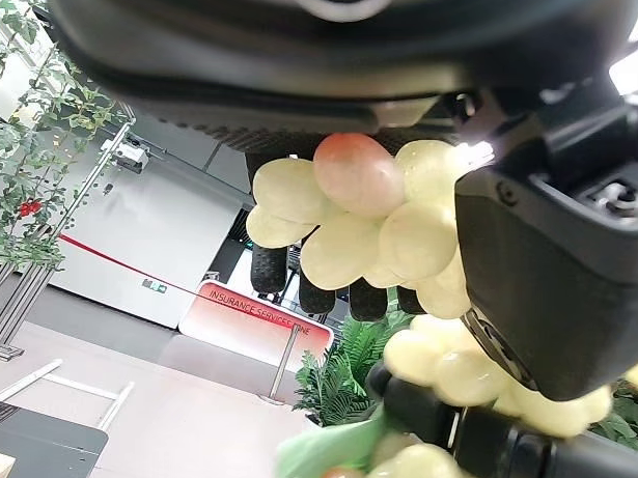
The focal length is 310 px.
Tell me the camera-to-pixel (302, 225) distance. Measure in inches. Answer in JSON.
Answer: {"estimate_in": 4}
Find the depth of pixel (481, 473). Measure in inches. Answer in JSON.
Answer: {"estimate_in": 4}
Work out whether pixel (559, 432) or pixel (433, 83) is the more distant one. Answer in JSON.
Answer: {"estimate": "pixel (559, 432)"}
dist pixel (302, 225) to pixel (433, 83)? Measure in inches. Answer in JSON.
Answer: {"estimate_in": 2}
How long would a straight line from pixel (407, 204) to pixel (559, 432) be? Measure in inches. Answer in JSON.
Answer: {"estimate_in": 3}
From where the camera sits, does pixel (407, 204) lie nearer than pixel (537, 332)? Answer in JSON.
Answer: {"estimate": false}
